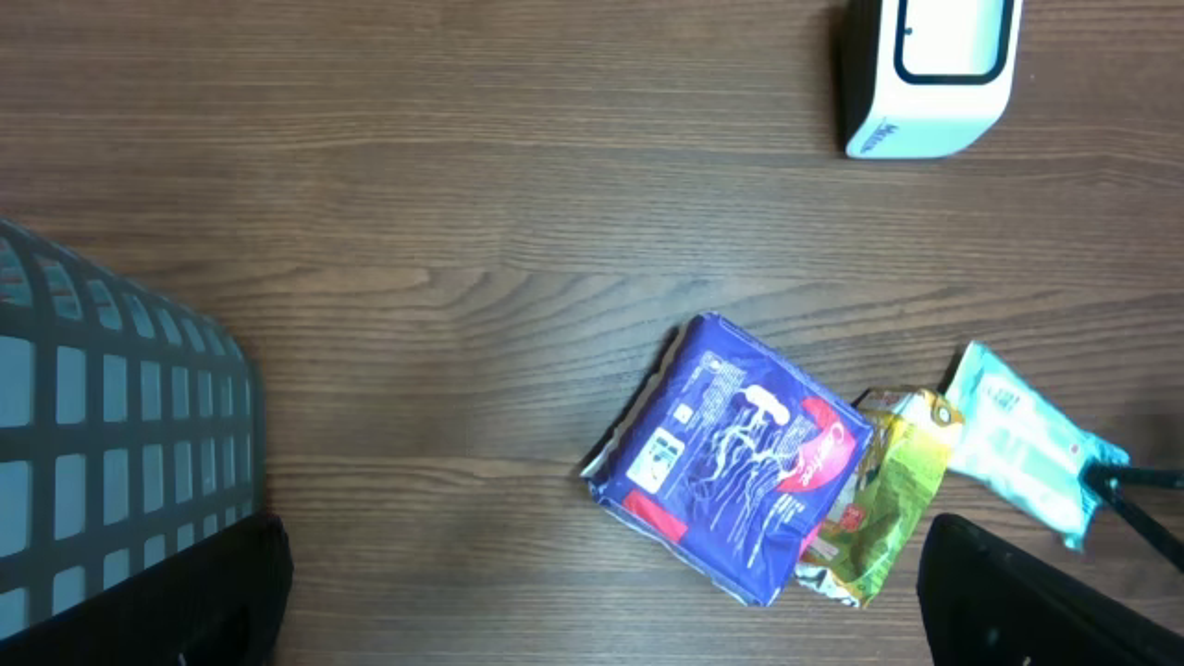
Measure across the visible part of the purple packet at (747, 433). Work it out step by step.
Actual size ≈ 12.4 cm
Edges: (670, 548), (792, 367)
Apparent size = √((792 − 670)² + (548 − 367)²) = 218 px
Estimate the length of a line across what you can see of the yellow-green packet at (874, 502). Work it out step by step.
Actual size ≈ 13.4 cm
Edges: (834, 599), (922, 389)
Apparent size = √((922 − 834)² + (599 − 389)²) = 228 px
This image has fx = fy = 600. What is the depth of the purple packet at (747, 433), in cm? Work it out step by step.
Depth = focal length × actual size ÷ apparent size = 600 × 12.4 ÷ 218 = 34.1 cm
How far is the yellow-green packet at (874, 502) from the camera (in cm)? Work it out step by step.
Depth = focal length × actual size ÷ apparent size = 600 × 13.4 ÷ 228 = 35.3 cm
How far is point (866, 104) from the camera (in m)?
0.383
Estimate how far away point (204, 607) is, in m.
0.075
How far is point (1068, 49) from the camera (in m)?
0.451
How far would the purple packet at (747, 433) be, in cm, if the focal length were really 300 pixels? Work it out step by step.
Depth = focal length × actual size ÷ apparent size = 300 × 12.4 ÷ 218 = 17.1 cm
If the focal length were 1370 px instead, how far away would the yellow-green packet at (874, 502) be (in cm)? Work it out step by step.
Depth = focal length × actual size ÷ apparent size = 1370 × 13.4 ÷ 228 = 80.5 cm
